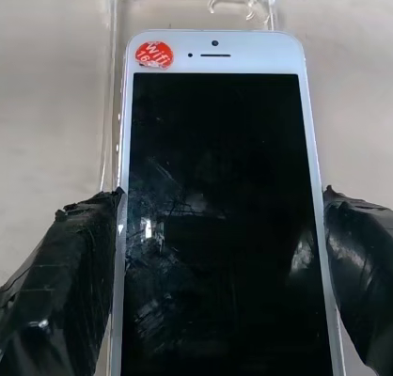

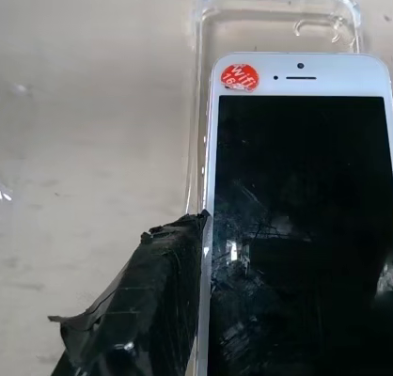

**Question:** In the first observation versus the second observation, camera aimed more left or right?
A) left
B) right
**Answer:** B) right

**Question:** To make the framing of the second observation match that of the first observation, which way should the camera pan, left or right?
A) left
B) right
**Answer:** B) right

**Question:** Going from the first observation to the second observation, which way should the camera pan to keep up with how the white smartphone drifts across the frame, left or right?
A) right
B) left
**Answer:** A) right

